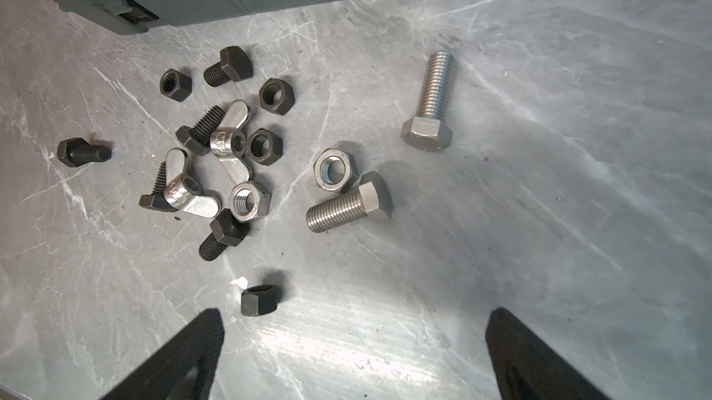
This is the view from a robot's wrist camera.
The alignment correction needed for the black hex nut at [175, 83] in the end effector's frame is 14.4cm left and 4.2cm up.
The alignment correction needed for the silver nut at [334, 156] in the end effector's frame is 1.0cm left and 1.7cm up.
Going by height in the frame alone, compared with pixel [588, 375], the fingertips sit higher.
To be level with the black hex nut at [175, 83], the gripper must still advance 17.2cm.
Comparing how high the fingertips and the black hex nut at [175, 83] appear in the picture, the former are lower.
